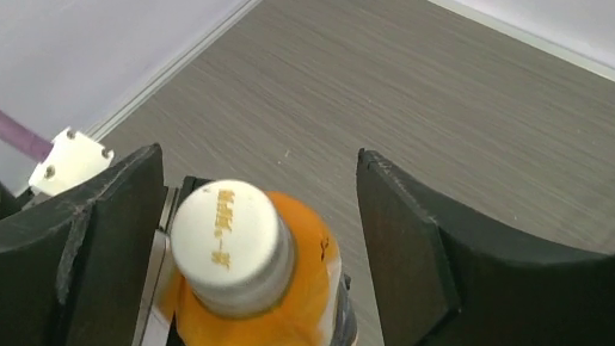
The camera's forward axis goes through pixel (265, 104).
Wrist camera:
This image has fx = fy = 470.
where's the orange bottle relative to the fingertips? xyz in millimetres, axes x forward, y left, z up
-25, -3, -37

